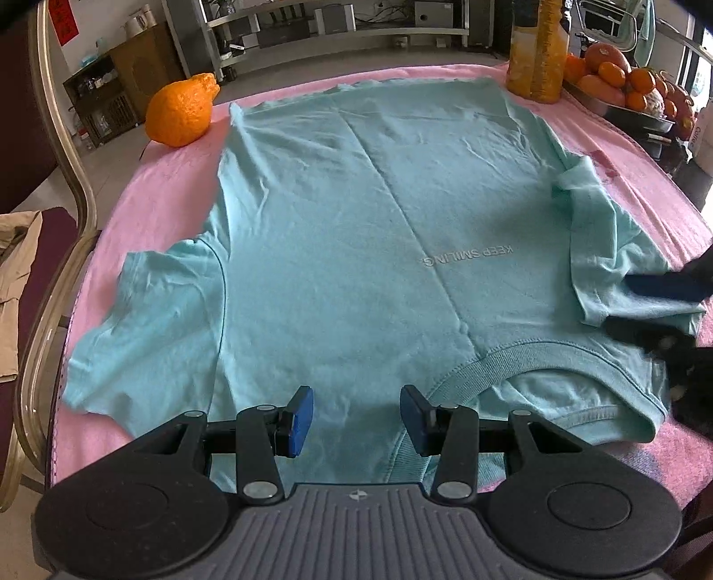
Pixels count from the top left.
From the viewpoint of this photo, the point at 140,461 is 0.06m away.
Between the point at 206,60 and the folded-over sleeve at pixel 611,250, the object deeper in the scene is the point at 206,60.
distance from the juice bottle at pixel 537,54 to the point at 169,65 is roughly 2.10m
